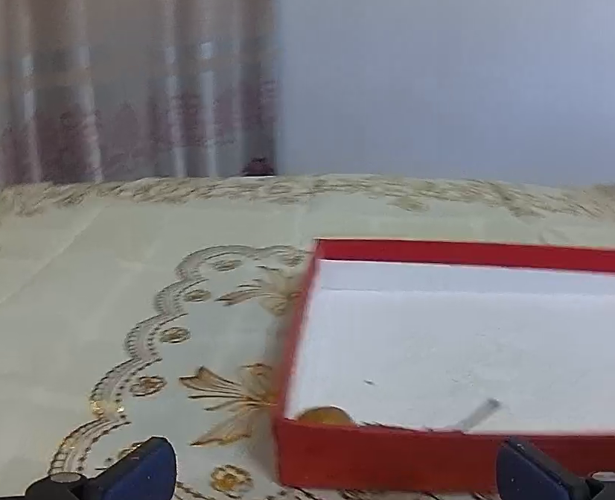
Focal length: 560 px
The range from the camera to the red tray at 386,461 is 19.1 cm.
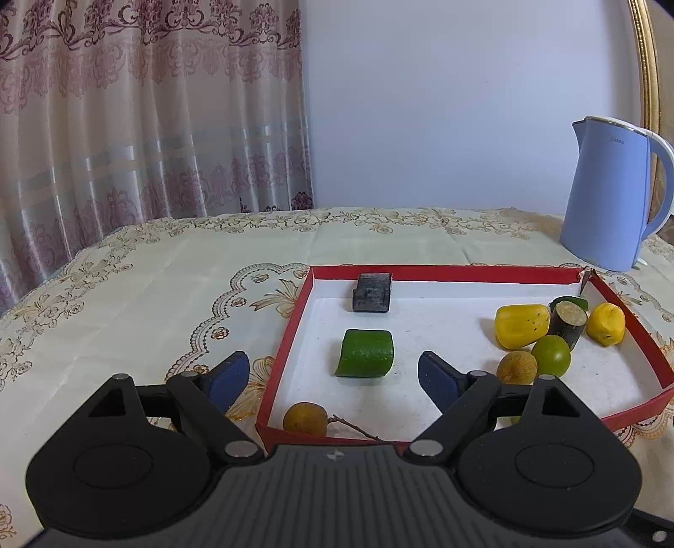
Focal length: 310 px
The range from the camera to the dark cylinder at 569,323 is 20.8 cm.
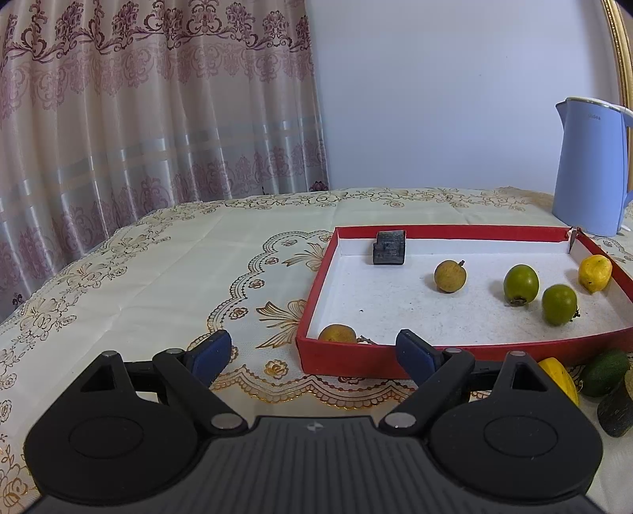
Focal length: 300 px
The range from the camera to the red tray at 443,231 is 31.5 cm.
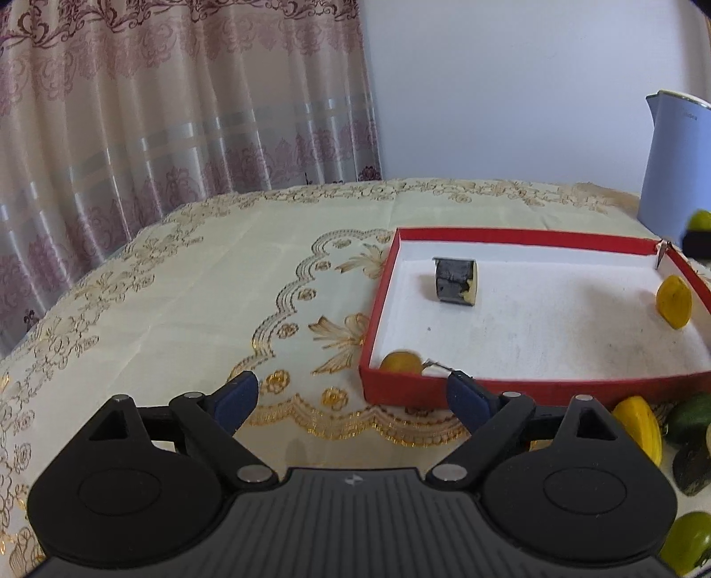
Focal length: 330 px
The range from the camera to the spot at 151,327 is 29.1 cm.
